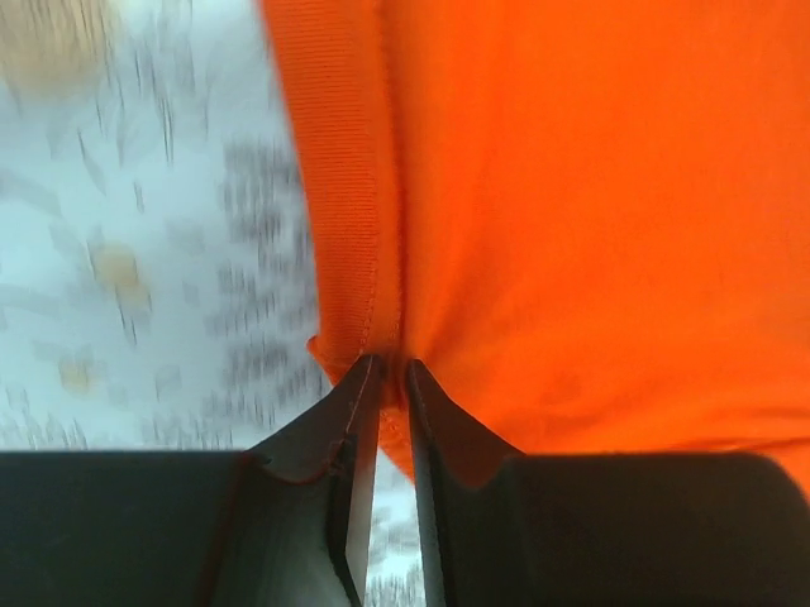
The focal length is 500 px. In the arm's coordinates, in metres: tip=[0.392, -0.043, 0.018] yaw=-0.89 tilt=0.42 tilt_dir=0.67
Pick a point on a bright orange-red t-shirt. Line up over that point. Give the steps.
Bright orange-red t-shirt: pixel (558, 190)
Going straight down, the gripper lands at: (390, 368)
Gap right in the image ≈ 0.043 m
Gap up in the image ≈ 0.054 m
Image right, in the arm's axes = (cos(yaw), sin(yaw)) = (cos(-0.89), sin(-0.89)) = (0.629, -0.777)
Image up, in the arm's axes = (-sin(yaw), cos(yaw)) = (0.777, 0.629)
Move = gap right * image right + gap up * image up = 0.043 * (0.629, -0.777) + 0.054 * (0.777, 0.629) = (0.069, 0.001) m
New position = tip + move = (0.392, -0.043) + (0.069, 0.001) = (0.461, -0.042) m
Distance to move = sqrt(0.069^2 + 0.001^2) = 0.069 m
Lined up before the move (within 0.02 m)? 0.069 >= 0.02, so no
